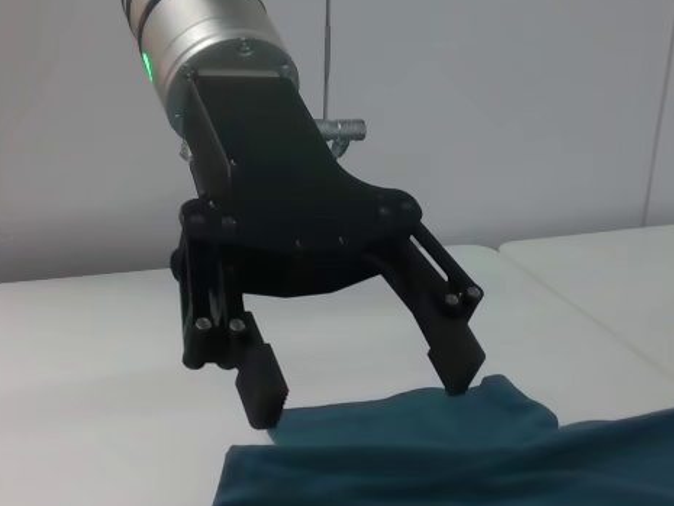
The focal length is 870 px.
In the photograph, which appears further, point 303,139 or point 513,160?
point 513,160

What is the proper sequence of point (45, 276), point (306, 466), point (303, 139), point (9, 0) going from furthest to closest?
point (45, 276)
point (9, 0)
point (306, 466)
point (303, 139)

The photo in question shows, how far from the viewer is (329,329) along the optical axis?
746mm

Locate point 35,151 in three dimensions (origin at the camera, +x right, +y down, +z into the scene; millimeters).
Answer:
(-277, -93, 812)

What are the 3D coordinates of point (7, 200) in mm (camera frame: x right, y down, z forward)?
(-304, -49, 821)

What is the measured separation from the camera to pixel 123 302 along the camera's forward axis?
0.785 m

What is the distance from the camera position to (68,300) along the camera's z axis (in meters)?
0.784

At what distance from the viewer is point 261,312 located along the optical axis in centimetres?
77.4

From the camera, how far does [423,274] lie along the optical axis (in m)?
0.333

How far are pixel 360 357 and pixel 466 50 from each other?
369 mm

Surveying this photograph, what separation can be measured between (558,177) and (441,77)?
0.619 feet

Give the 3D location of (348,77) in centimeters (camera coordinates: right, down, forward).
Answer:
(1.2, -17.5, 87.0)

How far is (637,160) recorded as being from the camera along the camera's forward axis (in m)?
0.999

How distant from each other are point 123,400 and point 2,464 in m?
0.097

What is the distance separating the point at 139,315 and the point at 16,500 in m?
0.256

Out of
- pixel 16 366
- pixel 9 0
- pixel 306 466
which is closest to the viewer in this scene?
pixel 306 466

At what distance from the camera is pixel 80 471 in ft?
1.798

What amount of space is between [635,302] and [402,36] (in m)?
0.340

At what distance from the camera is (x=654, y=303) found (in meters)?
0.812

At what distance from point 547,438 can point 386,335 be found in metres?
0.198

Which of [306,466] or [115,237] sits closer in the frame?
[306,466]

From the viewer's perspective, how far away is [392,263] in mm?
334

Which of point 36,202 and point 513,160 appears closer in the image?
point 36,202
